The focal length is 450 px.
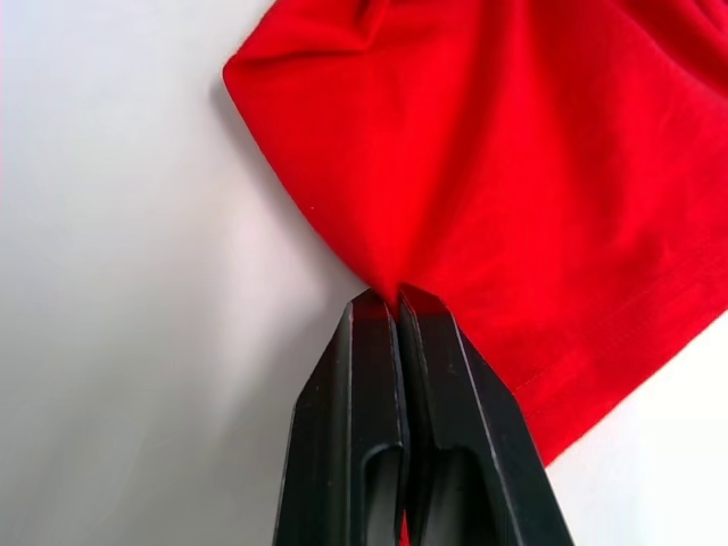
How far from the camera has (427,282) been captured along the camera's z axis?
0.10m

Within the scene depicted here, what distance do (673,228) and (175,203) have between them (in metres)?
0.13

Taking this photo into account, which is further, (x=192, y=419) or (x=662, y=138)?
(x=662, y=138)

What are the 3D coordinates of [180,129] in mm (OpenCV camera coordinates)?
(-43, -33, 104)

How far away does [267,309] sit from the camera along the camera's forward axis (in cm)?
9.6

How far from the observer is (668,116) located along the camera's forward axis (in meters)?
0.13

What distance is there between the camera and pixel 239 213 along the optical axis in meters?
0.10

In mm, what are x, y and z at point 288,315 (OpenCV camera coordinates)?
(-16, 10, 97)

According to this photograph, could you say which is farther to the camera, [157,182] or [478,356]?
[157,182]

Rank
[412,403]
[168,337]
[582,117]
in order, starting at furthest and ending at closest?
[582,117]
[168,337]
[412,403]

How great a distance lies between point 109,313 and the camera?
0.291 ft

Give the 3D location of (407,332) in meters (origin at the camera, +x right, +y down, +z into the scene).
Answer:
(0.007, 0.010, 0.072)

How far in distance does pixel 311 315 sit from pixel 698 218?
10.9 centimetres

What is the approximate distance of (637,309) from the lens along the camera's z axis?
111 mm

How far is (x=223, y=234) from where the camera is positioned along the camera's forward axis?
0.10m

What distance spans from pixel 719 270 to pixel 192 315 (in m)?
0.13

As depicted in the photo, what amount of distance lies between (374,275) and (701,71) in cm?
12.7

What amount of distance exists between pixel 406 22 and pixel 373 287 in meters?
0.08

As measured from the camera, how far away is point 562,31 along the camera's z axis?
0.13 meters

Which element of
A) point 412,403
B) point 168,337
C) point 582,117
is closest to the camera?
point 412,403

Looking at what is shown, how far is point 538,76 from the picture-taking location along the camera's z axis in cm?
12.2

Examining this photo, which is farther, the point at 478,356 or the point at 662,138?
the point at 662,138
